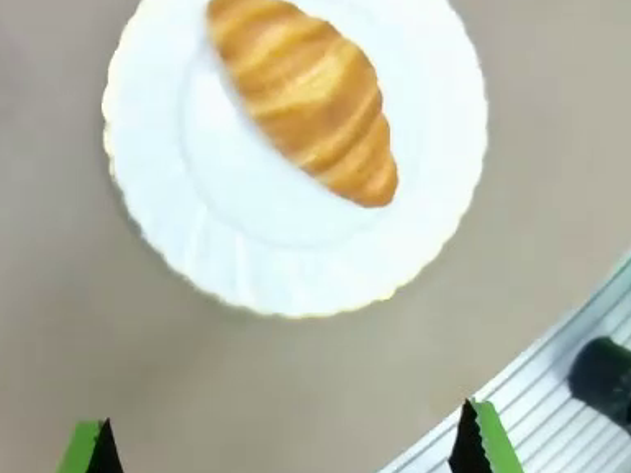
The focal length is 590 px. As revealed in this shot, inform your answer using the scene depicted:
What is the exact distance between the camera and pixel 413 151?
0.35 metres

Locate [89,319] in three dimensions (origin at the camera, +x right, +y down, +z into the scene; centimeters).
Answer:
(-12.7, 4.7, 31.7)

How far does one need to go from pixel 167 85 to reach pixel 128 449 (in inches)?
8.58

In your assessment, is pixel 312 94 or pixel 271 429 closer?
pixel 312 94

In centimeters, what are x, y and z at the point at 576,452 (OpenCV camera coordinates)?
(33.9, 26.8, 67.7)

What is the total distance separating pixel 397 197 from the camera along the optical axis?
1.167 ft

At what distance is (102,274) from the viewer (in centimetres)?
31.6

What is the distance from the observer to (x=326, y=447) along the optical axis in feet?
1.26

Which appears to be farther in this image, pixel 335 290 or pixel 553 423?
pixel 553 423

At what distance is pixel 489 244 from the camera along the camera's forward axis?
39.4 centimetres

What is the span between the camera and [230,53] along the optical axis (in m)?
0.29

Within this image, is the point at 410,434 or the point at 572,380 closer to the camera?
the point at 410,434

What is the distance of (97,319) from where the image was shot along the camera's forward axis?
1.045 feet

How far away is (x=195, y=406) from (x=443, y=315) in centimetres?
17.3

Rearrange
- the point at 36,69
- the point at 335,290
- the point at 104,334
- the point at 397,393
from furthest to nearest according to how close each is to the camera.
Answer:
the point at 397,393 > the point at 335,290 > the point at 104,334 > the point at 36,69

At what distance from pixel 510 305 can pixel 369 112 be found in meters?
0.19

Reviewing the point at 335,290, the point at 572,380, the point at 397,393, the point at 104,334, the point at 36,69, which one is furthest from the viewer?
the point at 572,380

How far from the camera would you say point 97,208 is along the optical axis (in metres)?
0.31

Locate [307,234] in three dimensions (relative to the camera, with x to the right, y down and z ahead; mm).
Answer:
(-5, -1, 342)

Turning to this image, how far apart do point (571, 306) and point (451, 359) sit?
11.1 cm

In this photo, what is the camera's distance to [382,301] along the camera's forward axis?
14.78 inches

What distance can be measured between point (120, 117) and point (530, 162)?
0.27m

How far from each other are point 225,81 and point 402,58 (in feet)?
0.35
